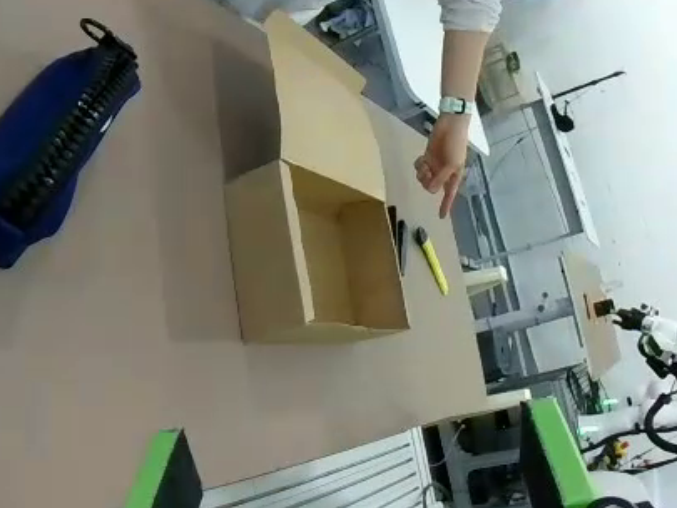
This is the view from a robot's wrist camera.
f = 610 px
### Estimate the distance between the camera and the point at (525,291). Measure in mm. Return JSON.
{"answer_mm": 4214}

### how far away is the point at (323,97) from the camera in this shot
Measure in mm. Return JSON.
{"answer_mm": 762}

### how far between the point at (604,273) and the point at (49,62)
Measure in mm. Return JSON.
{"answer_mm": 4250}

### Hey, which is nearer the camera, the point at (542,127) or the point at (604,273)? Return JSON.
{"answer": "point at (542,127)"}

### Where along the depth axis is the point at (181,54), counting from the camera, in mm? Return JSON.
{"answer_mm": 675}

